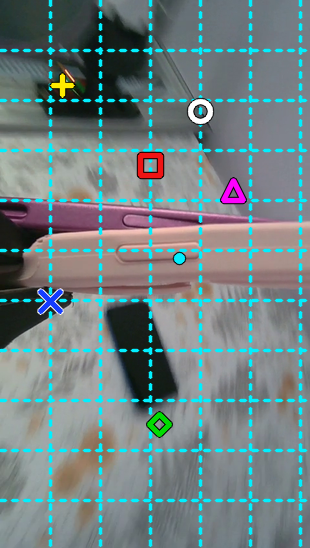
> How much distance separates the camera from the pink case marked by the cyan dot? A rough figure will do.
6 cm
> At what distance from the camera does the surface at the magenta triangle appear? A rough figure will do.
69 cm
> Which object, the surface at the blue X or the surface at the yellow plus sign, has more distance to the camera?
The surface at the yellow plus sign
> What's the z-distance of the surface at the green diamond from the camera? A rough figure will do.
36 cm
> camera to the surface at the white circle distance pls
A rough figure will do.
70 cm
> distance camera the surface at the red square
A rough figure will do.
54 cm
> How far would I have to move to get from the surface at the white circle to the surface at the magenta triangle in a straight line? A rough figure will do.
22 cm
